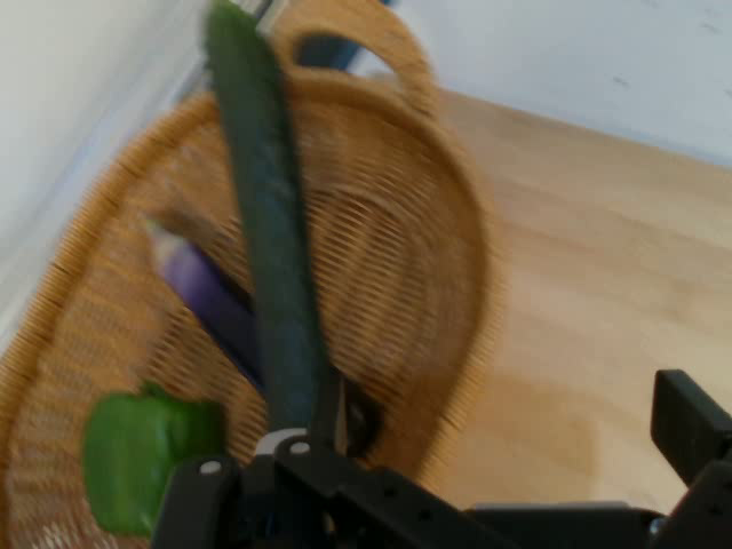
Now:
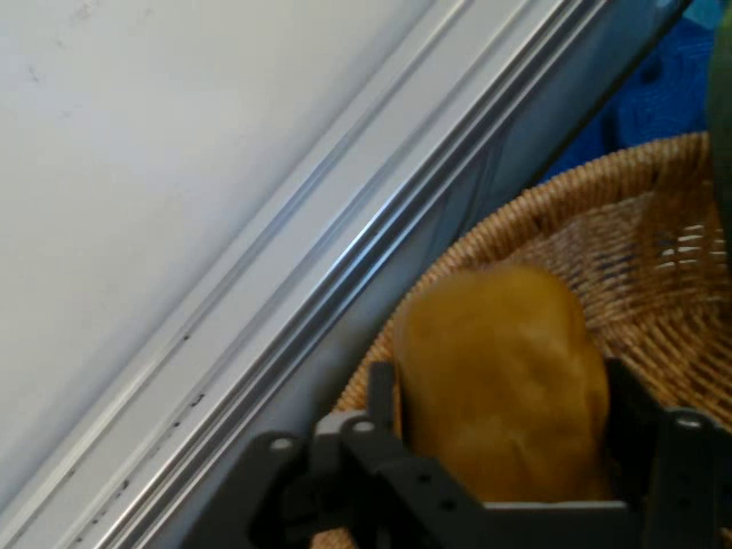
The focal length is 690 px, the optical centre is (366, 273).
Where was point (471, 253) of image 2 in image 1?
[119, 168]
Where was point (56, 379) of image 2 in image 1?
out of view
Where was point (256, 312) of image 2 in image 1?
[48, 253]
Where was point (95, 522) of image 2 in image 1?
out of view
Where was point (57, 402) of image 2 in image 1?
out of view
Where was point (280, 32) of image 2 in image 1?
[47, 58]
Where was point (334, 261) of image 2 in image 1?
hidden
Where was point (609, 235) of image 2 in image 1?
[209, 150]
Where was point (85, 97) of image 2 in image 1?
out of view
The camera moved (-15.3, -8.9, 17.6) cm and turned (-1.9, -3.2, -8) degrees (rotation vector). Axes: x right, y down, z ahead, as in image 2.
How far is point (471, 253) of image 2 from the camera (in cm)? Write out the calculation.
Match in image 1: (119, 168)
Lens distortion: small
Without the rotation = (119, 168) rotated by (1.9, 3.2, 8) degrees = (178, 116)
Shift in x = 178 - 471 = -293 px
Pixels from centre = 178 - 366 = -188 px
Depth = (focal length * move right - pixels from centre * move ahead) / shift = (690 * (-15.3) - (-188) * 17.6) / (-293) = (-10557 - (-3308.8)) / (-293) = -7248.2 / (-293) = 24.7 cm
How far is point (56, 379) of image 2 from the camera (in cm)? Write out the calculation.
Match in image 1: out of view, so can't triangulate
Depth by eye ~ 41.3 cm
